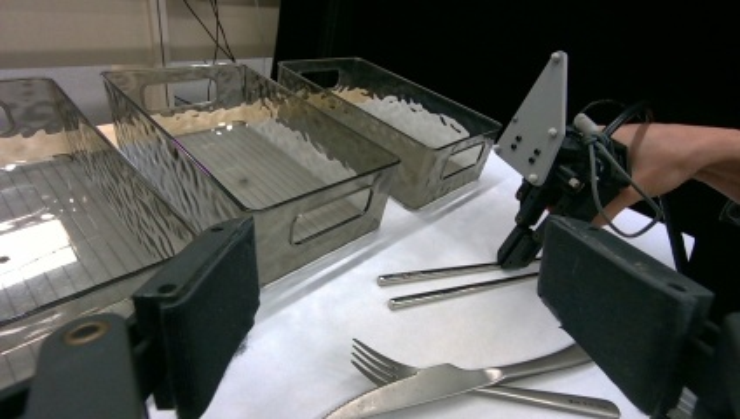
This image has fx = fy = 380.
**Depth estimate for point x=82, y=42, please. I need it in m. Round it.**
Depth: 1.29 m.

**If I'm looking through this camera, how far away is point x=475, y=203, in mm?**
Its depth is about 449 mm.

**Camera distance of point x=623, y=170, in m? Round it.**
The depth is 0.29 m.

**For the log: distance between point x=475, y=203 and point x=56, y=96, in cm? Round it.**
Looks like 42 cm.

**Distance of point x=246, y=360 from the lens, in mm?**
236 mm from the camera.

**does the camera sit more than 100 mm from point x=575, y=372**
Yes.

